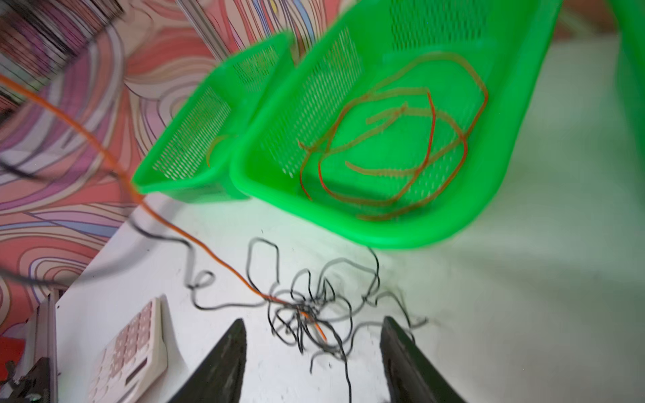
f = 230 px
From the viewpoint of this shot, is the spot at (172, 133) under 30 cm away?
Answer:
no
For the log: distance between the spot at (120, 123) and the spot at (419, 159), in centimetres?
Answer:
roughly 70.1 cm
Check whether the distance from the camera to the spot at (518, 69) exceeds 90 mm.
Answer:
yes
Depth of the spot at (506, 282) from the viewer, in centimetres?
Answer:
roughly 17.9 cm
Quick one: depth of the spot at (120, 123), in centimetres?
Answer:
roughly 57.5 cm
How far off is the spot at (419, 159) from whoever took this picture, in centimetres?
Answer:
roughly 27.2 cm
